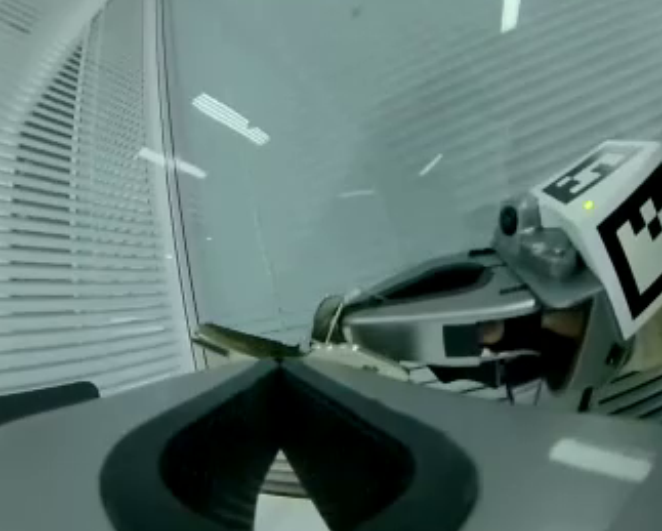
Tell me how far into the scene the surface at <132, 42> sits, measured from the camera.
approx. 18.9 in
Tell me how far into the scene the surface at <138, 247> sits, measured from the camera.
approx. 18.2 in
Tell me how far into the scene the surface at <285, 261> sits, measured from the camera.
approx. 18.5 in
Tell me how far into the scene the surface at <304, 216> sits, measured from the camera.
approx. 17.8 in
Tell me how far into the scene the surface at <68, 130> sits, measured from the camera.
approx. 14.1 in
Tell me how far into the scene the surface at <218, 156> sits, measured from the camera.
approx. 20.0 in
